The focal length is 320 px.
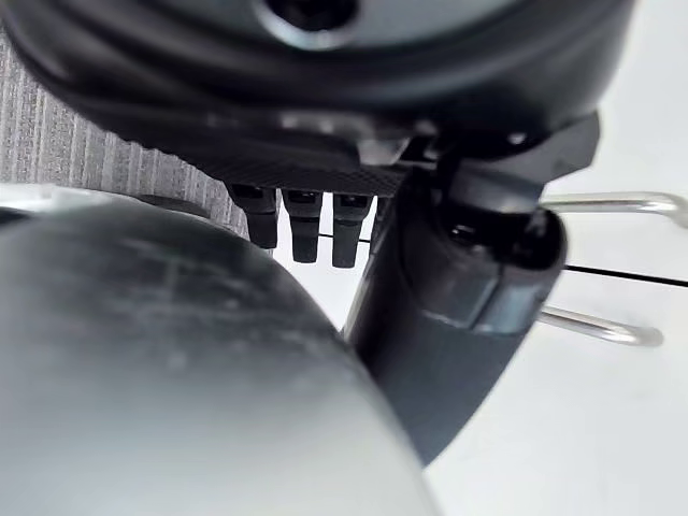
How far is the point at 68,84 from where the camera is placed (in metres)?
0.050

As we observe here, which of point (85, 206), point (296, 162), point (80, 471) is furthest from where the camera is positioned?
point (85, 206)

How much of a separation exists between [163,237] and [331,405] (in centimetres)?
6.1

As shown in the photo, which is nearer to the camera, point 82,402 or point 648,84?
point 82,402

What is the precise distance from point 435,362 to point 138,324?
57 mm

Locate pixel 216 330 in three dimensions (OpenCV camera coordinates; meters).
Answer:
(-0.028, 0.012, 0.066)

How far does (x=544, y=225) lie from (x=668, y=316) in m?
0.215

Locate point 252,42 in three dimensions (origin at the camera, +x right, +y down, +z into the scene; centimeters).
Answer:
(-1.4, -3.0, 4.3)

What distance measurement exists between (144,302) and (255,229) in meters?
0.084

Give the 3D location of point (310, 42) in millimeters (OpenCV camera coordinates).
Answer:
(-6, -30, 44)

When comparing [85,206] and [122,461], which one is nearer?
[122,461]

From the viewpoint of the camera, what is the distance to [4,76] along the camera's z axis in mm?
525

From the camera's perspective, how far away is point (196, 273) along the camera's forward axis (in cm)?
7.6

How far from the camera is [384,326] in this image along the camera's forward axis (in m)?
0.065

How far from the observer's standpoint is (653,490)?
20.9 cm

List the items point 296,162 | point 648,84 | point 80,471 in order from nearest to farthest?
point 80,471 < point 296,162 < point 648,84

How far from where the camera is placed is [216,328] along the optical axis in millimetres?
66

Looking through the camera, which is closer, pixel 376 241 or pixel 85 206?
pixel 376 241

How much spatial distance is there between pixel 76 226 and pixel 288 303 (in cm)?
5.5

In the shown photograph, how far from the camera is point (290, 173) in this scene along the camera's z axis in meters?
0.074

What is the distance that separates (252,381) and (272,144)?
4.3 cm

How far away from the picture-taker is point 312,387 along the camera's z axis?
6.4 cm

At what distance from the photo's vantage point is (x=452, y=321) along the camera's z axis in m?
0.059
